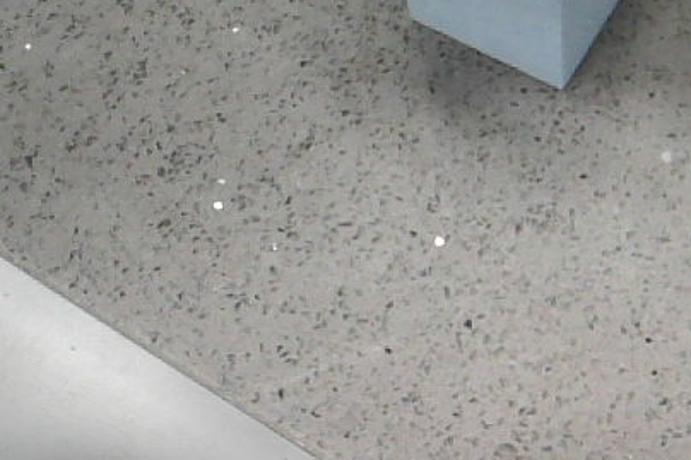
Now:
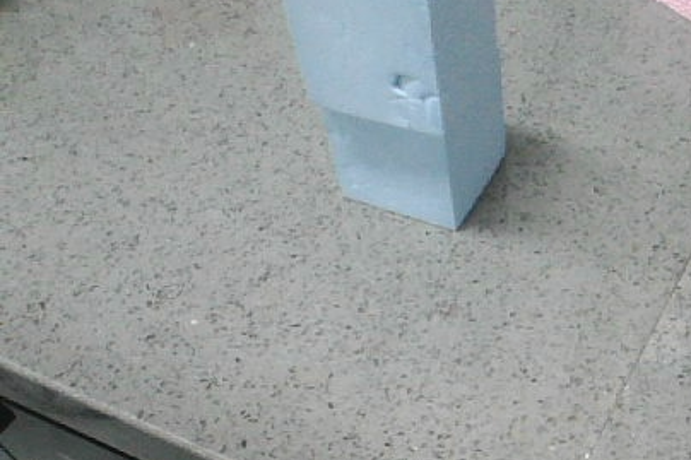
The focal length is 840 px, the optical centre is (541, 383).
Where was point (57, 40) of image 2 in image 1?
out of view
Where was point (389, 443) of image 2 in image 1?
[457, 413]
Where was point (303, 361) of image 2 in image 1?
[354, 280]
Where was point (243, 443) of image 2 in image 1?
[280, 393]
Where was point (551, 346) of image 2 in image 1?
[676, 289]
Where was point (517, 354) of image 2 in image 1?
[630, 298]
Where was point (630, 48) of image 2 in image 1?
out of view
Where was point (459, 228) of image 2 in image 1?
[567, 85]
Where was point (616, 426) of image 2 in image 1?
out of view
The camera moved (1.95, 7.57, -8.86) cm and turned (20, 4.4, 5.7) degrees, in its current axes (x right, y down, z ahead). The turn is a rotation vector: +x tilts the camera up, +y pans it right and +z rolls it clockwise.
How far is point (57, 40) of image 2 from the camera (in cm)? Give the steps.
Same point in image 1: out of view, so can't triangulate
Depth ≈ 47.2 cm
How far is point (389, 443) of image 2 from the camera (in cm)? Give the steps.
Same point in image 1: (457, 413)
Lens distortion: small
Corrected for the turn = (457, 413) rotated by (-20, -4.4, -5.7) degrees = (400, 738)
Parallax in y = 738 − 443 = 295 px
Pixels from centre = 738 − 383 = 355 px
Depth = (focal length × move down − pixels from centre × move ahead) ÷ parallax = (840 × 7.57 − 355 × (-8.86)) ÷ 295 = (6358.8 − (-3145.3)) ÷ 295 = 9504.1 ÷ 295 = 32.2 cm
